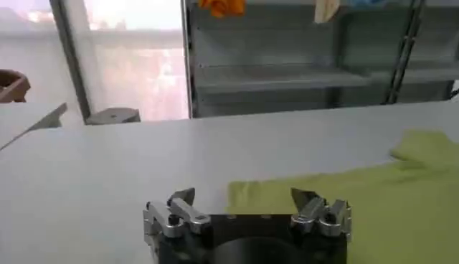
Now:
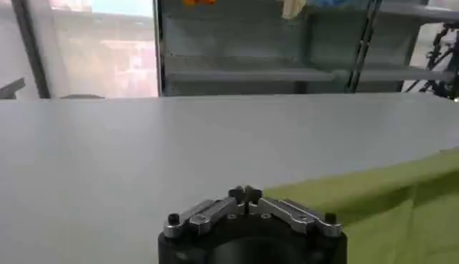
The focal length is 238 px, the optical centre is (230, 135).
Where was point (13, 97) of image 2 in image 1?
[58, 123]
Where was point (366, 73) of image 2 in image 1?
[410, 74]
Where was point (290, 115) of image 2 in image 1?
[331, 135]
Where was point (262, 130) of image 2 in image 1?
[303, 157]
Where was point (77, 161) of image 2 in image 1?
[114, 200]
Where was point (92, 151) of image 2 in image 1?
[128, 187]
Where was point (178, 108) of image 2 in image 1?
[211, 132]
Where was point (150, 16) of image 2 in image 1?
[179, 29]
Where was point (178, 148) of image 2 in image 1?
[214, 183]
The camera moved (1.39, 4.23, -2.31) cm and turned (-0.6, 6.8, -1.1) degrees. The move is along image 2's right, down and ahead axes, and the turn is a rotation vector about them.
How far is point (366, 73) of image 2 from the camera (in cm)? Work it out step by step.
Same point in image 1: (410, 74)
Lens distortion: small
Corrected for the turn = (410, 74) rotated by (0.6, -6.8, 1.1) degrees = (370, 79)
Shift in y = 79 - 73 = 6 px, too small to triangulate
Depth ≈ 144.1 cm
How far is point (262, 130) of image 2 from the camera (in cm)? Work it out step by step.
Same point in image 1: (303, 157)
Lens distortion: small
Corrected for the turn = (303, 157) rotated by (0.6, -6.8, 1.1) degrees = (273, 155)
Shift in y = 155 - 130 = 25 px
Pixels from centre = 155 - 135 = 20 px
Depth = (focal length × move down - pixels from centre × move ahead) / shift = (238 × 4.23 - 20 × (-2.31)) / 25 = (1006.74 - (-46.2)) / 25 = 1052.94 / 25 = 42.1 cm
